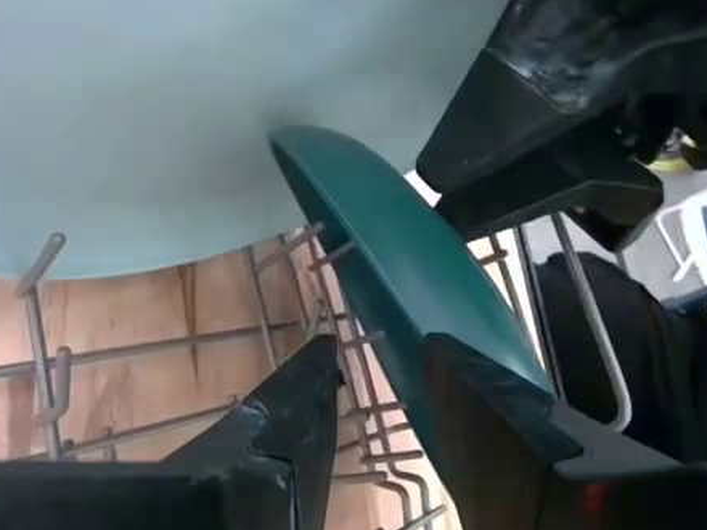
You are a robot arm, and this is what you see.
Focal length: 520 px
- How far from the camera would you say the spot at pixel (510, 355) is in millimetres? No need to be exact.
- Roughly 106 millimeters
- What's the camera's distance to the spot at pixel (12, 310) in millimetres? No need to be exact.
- Roughly 207 millimeters
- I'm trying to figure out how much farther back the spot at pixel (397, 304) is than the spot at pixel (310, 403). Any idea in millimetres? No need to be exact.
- Roughly 36 millimeters
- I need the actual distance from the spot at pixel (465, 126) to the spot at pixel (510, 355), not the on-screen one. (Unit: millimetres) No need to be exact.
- Roughly 62 millimeters
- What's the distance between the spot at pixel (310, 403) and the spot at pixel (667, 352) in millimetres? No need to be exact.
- Roughly 362 millimeters
